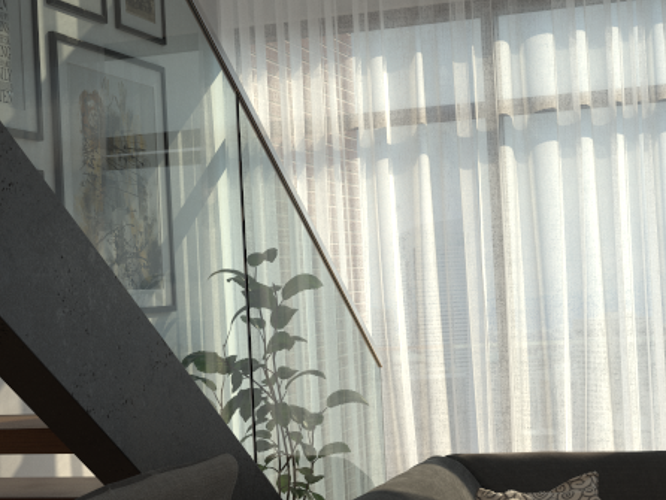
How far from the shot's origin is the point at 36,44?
227cm

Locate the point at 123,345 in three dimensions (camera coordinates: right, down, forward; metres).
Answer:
(-0.38, 0.17, 2.41)

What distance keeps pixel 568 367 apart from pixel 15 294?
11.7ft

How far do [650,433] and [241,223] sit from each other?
2.73 metres

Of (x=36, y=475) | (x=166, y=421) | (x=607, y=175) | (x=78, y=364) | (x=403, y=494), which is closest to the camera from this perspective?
(x=78, y=364)

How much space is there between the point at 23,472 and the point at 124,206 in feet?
6.53

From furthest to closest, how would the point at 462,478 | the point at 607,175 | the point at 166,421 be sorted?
the point at 607,175, the point at 462,478, the point at 166,421

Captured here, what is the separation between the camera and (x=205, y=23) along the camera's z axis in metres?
2.95

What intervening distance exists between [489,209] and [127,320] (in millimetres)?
3202

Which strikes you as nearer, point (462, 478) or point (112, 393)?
point (112, 393)

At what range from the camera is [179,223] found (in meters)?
2.77

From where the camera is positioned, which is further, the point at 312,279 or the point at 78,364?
the point at 312,279

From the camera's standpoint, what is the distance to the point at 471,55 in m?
5.60

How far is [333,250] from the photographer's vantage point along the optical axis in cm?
573

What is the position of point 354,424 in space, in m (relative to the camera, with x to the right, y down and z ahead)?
(0.06, 0.50, 3.81)

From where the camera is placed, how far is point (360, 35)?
5586 mm

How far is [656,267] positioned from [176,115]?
9.67 ft

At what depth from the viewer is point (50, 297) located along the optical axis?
2179 mm

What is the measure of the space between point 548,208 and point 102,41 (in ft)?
10.7

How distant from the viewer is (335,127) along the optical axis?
5621mm

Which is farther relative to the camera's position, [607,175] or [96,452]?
[607,175]

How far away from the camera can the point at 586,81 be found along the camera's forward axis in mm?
5456

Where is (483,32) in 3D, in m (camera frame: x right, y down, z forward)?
(0.62, -0.90, 5.46)
